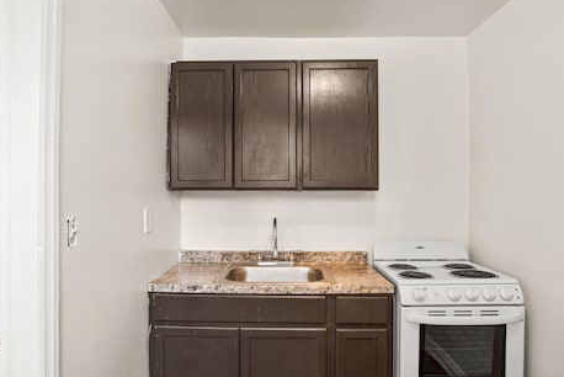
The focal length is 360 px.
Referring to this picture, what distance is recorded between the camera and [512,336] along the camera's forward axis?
71.1 inches

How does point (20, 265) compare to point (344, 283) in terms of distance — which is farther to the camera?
point (344, 283)

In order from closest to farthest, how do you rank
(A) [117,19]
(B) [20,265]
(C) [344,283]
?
(B) [20,265] → (A) [117,19] → (C) [344,283]

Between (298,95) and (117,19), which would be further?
(298,95)

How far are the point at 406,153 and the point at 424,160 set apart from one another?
0.13 metres

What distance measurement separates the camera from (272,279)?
7.90ft

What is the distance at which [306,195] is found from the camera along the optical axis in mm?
2592

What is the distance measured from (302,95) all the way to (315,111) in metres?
0.13

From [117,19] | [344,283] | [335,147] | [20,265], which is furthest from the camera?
[335,147]

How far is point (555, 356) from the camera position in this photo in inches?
66.4

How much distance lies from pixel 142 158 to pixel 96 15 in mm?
708

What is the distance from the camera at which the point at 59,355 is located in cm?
110

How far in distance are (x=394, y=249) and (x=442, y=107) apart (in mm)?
1078

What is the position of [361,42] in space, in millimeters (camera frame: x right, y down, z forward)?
(572, -1053, 2624)

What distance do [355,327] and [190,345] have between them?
895mm

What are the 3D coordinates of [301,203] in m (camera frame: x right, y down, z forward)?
(0.14, 0.11, 2.59)

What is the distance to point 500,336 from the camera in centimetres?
182

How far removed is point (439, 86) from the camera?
2609 millimetres

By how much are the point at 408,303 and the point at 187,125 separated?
166 centimetres

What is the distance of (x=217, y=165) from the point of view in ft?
7.50

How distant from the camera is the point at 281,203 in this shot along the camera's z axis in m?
2.59

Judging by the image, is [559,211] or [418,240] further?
[418,240]

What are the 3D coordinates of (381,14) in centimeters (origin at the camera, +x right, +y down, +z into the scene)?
(62, -110, 229)
